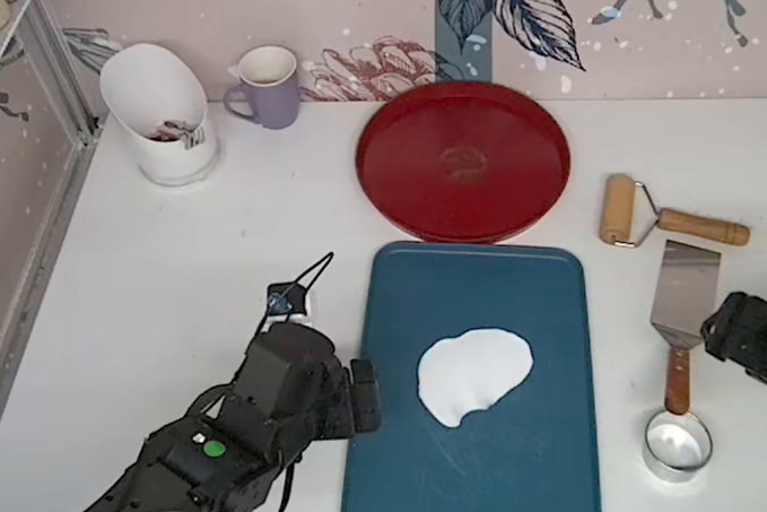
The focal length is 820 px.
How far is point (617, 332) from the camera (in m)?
0.995
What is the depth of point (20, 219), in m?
1.149
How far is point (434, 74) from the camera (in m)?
1.243
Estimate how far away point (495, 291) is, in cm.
103.3
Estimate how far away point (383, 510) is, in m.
0.859
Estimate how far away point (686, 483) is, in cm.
88.8
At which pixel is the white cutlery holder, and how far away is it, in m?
(157, 92), 1.099 m
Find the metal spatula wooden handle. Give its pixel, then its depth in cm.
(676, 392), 85.7 cm
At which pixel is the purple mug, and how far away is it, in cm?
(267, 90), 116.4 cm
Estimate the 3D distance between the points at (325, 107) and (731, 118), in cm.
61.4
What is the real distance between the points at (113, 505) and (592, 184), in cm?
77.2
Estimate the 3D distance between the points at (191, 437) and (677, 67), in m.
0.923
